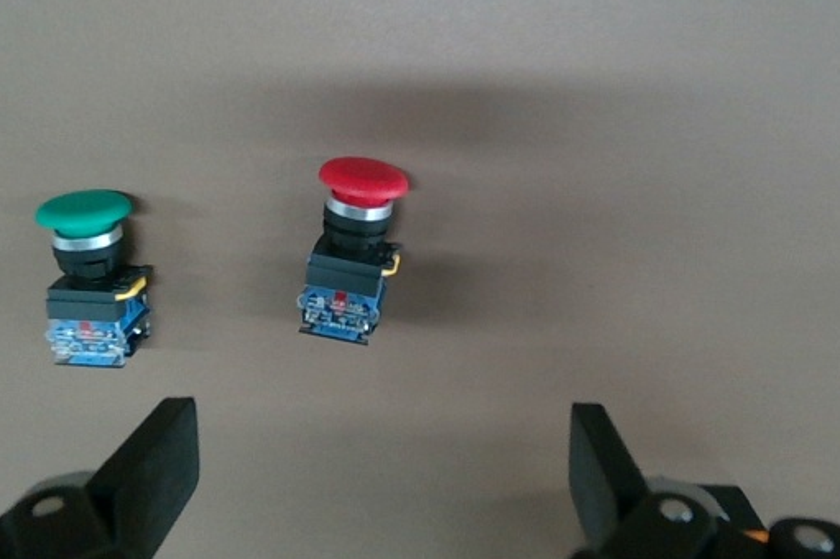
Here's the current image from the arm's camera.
Prompt: How far do the fingertips need to slide left or right to match up with the red button located at (364, 183)? Reply in plain English.
Response: Estimate: 1.7 centimetres to the left.

Prompt: What about the green button located at (89, 212), within 9 centimetres of the jaw tips?
Response: no

Prompt: What is the remaining forward travel for the fingers to reach the red button located at (364, 183)? Reply in plain English.
Response: Approx. 11.2 centimetres.

Prompt: In the gripper's frame of reference, is the red button located at (364, 183) up or down from the jaws' axis, and how much? Reply in plain English.
Response: Just 4.9 centimetres up.

